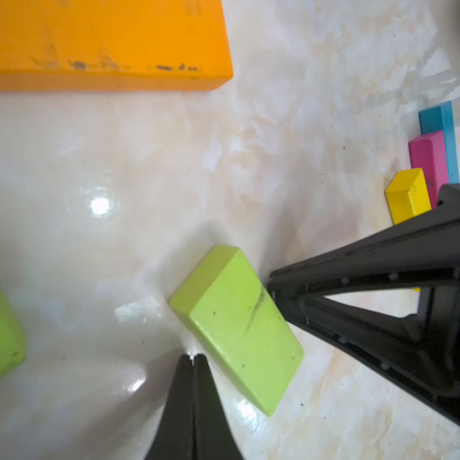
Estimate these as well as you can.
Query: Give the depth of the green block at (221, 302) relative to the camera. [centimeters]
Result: 8.6 centimeters
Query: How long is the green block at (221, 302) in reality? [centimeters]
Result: 5.7 centimeters
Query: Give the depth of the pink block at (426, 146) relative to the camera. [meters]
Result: 0.202 meters
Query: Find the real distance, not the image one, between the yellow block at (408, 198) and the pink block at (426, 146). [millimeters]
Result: 59 millimeters
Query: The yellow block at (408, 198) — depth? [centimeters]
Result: 17.7 centimeters
